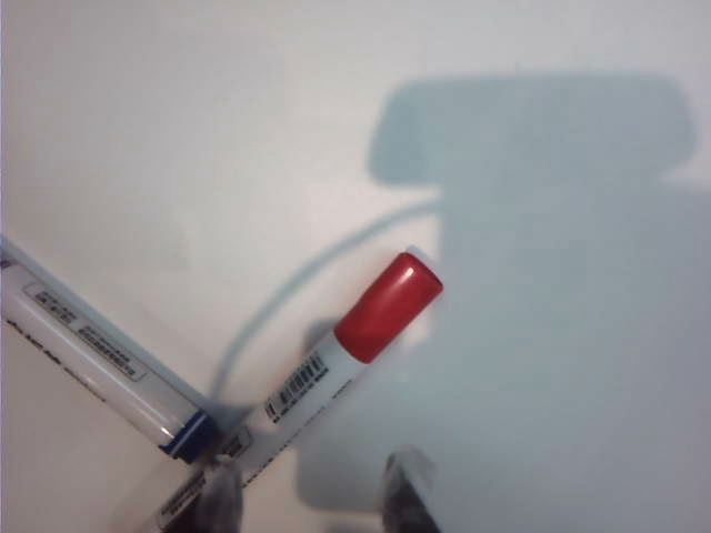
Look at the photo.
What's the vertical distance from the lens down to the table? 147mm.
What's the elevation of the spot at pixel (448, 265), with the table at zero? 0mm.
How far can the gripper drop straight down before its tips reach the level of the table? 60mm.
